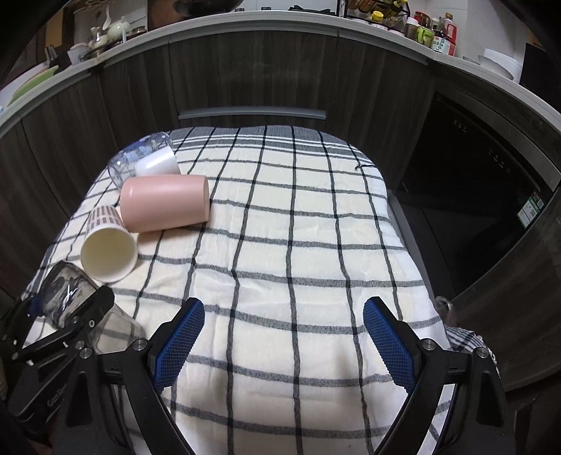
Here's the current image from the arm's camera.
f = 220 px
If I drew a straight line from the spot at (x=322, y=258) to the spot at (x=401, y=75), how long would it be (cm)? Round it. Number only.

79

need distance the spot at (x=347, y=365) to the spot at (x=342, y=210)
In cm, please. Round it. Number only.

20

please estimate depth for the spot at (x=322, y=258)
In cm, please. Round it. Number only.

24

